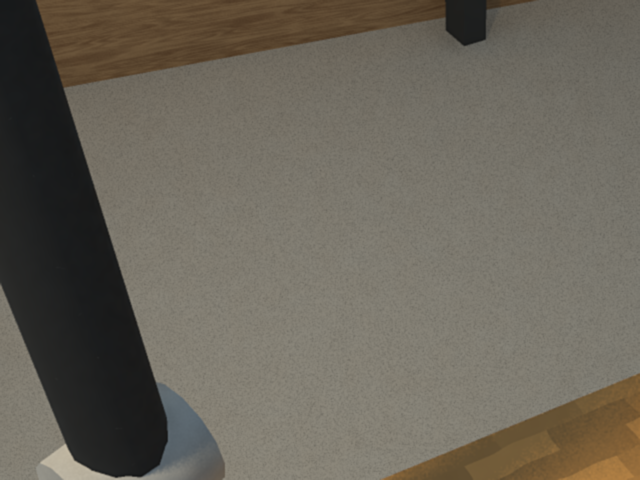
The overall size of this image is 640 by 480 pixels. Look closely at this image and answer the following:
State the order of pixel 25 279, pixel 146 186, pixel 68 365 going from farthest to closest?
pixel 146 186, pixel 68 365, pixel 25 279

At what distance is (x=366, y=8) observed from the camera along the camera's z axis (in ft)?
9.628

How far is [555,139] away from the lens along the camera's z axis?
2.499 metres

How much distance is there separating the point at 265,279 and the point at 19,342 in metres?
0.517

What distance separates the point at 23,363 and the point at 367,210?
0.812 meters

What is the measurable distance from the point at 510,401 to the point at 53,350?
5.094 feet

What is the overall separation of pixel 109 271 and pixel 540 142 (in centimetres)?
217.6

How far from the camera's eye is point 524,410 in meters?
1.870

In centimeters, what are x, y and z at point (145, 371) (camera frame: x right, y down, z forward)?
(-7.7, 5.8, 45.8)

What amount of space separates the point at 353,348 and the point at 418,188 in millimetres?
523

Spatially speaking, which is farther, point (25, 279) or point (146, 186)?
point (146, 186)

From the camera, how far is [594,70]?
272.0cm

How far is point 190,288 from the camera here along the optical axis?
2200 millimetres

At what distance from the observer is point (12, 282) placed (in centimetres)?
40.6

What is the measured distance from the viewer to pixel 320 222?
7.653 feet

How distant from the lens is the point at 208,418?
1919 mm

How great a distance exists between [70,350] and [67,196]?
0.071 metres

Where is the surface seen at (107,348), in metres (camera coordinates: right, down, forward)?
(-0.088, 0.045, 0.432)

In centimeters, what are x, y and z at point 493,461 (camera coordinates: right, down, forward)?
(11.7, 14.9, 70.4)

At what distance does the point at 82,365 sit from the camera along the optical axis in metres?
0.430

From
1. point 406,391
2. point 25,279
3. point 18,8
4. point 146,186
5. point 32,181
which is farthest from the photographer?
point 146,186

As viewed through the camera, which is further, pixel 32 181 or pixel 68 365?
pixel 68 365

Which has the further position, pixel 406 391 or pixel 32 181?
pixel 406 391
